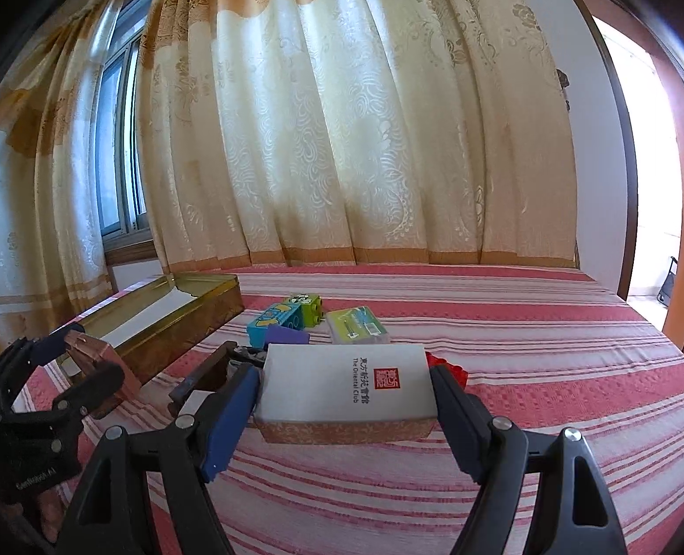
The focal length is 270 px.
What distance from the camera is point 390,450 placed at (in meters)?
0.150

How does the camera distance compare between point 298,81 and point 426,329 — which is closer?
point 426,329

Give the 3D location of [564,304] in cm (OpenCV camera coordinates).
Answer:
(33.8, 3.4, 30.7)

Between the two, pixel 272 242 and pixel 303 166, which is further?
pixel 272 242

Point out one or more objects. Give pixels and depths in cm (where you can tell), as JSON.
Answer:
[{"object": "red striped bed", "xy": [515, 344], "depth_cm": 24.1}, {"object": "tin", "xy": [163, 317]}, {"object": "dark wooden box", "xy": [207, 375], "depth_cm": 20.7}, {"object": "clear card box", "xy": [359, 329]}, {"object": "copper case", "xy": [114, 355], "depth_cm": 11.5}]

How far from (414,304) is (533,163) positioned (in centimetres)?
38.8

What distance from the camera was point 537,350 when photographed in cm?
22.4

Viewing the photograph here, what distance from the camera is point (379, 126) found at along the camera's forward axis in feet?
1.479

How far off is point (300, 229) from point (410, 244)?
0.236 meters

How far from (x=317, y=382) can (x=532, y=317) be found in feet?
1.045

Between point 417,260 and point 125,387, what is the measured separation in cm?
52.5

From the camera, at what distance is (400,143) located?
453 millimetres

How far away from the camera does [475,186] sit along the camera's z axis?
0.462 meters

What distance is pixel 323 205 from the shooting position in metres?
0.534

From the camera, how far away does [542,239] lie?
18.00 inches

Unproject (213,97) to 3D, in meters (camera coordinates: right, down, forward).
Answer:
(-0.302, -0.433, 0.482)

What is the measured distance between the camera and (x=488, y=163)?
42.0cm

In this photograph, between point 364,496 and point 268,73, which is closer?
point 364,496
